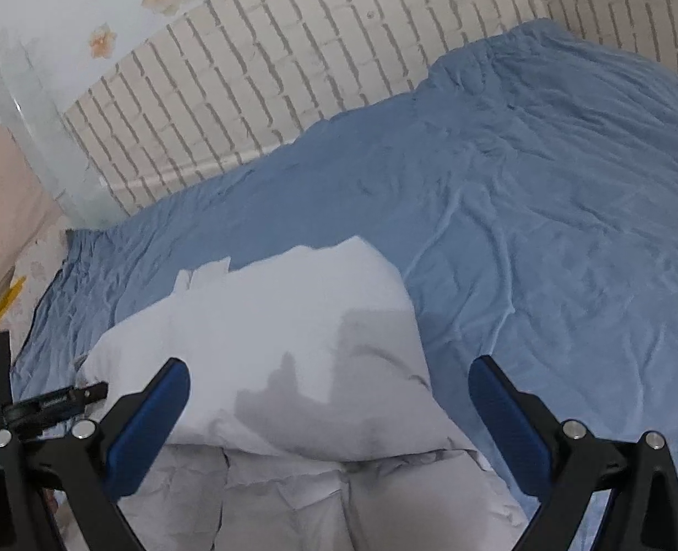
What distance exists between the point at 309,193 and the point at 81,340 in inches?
26.15

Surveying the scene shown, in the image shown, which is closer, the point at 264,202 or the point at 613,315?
the point at 613,315

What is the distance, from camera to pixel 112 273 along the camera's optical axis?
34.23 inches

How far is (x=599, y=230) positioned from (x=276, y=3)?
1082 mm

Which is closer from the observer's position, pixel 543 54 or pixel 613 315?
pixel 613 315

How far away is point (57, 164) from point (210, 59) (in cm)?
81.0

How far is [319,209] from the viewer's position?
651mm

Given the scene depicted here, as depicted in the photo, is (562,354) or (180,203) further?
(180,203)

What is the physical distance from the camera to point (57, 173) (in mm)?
1026

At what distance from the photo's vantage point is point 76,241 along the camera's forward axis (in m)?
1.11

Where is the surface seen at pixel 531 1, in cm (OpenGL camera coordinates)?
(74.6, 101.1, -80.6)

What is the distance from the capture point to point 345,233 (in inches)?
21.70

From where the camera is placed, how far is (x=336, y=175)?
73.5 centimetres

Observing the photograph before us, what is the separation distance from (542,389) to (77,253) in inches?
59.20

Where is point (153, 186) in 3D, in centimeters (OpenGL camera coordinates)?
(-73.4, 34.6, -116.9)

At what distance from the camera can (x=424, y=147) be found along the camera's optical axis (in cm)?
66.4

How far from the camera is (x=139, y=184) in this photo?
115.6 centimetres
